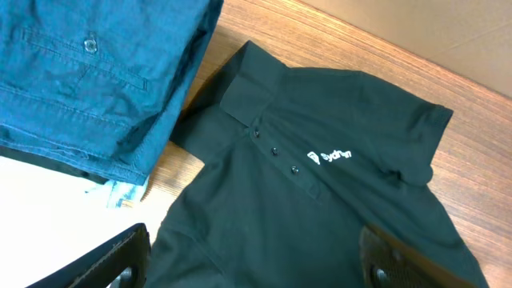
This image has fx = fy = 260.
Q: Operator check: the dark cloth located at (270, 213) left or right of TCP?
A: right
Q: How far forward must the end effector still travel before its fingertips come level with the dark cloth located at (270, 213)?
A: roughly 8.6 inches
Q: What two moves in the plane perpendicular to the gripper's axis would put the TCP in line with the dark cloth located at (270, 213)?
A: right: 0.8 inches / down: 7.0 inches
